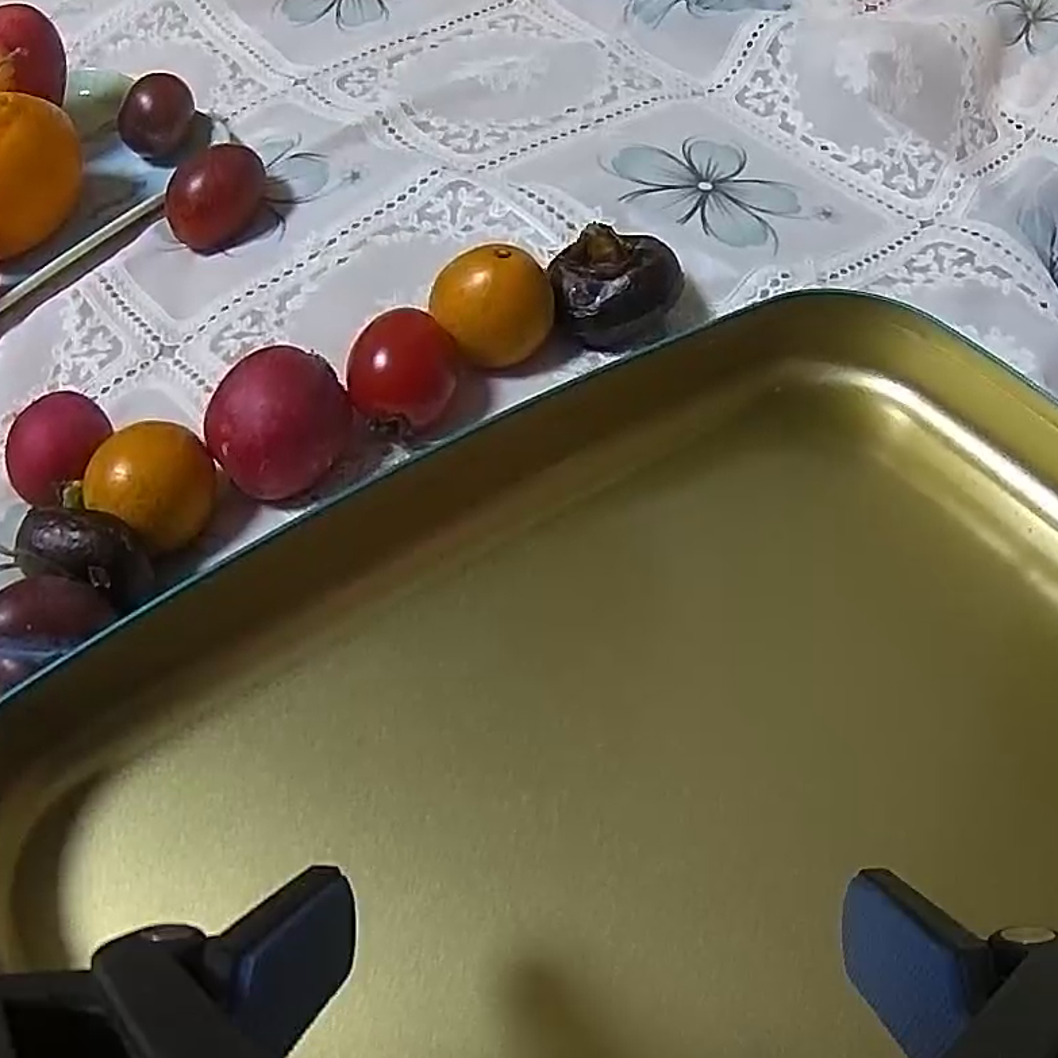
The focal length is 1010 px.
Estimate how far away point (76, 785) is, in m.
0.212
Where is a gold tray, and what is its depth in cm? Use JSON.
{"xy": [785, 601], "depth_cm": 26.6}
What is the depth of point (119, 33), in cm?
40.0
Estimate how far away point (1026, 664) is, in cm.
26.5
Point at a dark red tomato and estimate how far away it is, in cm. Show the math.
Position in the image: (401, 364)
Endpoints: (348, 364), (457, 376)
Apparent size = √((457 − 348)² + (376 − 364)²) = 110 px
True size ≈ 3.1 cm
Distance = focal length × true size / apparent size = 1010 × 3.1 / 110 = 28.5 cm
